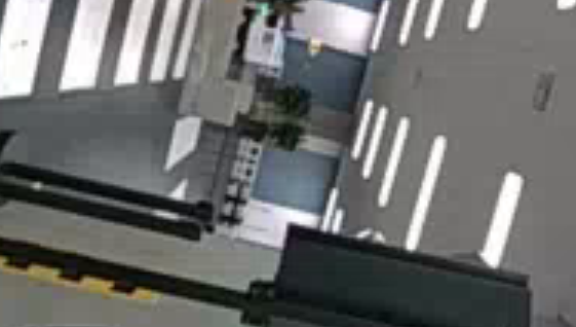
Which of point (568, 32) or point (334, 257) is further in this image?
point (568, 32)

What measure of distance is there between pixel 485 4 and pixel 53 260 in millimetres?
4995

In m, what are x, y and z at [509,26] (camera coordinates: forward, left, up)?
(4.997, -1.722, 1.065)

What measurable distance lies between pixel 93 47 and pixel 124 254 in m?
1.32

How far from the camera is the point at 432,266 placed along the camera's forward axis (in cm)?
175.8

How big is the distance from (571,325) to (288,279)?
6.332 ft

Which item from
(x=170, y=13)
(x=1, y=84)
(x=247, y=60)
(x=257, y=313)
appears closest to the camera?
(x=257, y=313)

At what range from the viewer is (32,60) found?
274.8 centimetres

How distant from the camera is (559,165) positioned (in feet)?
11.74

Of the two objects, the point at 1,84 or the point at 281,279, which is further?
the point at 1,84

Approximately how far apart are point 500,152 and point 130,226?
296.1 cm

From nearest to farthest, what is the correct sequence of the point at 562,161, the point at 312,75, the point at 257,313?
the point at 257,313, the point at 562,161, the point at 312,75

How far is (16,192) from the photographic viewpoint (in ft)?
7.94

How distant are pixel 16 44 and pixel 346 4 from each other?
6.63 meters

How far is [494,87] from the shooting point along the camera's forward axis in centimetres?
498.6

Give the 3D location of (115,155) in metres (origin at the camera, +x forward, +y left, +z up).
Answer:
(4.286, 1.057, 0.050)

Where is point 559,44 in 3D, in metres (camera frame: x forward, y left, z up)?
(3.963, -1.682, 0.737)

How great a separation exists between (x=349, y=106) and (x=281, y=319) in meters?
7.35

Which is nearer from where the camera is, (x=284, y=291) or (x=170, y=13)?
(x=284, y=291)

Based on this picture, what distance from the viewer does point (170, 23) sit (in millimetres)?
4891

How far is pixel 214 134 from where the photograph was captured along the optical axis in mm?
8291

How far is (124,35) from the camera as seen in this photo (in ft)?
12.64

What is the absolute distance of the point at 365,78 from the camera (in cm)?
886.1
